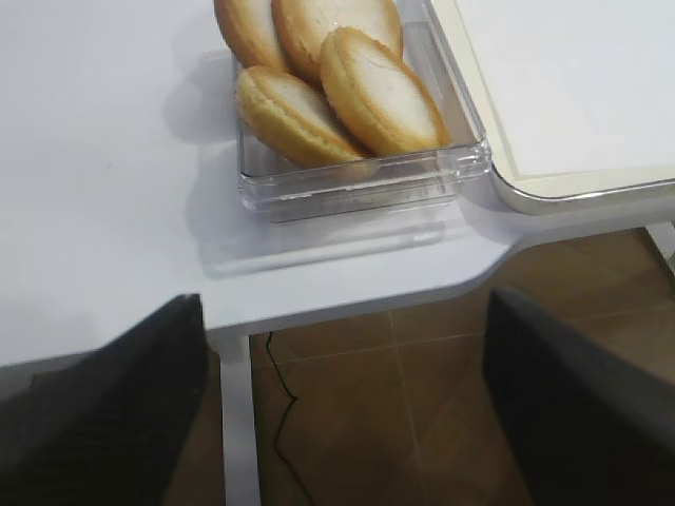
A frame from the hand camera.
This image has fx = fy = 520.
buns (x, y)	(343, 90)
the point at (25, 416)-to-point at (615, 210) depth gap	23.0cm
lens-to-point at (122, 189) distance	33.6cm
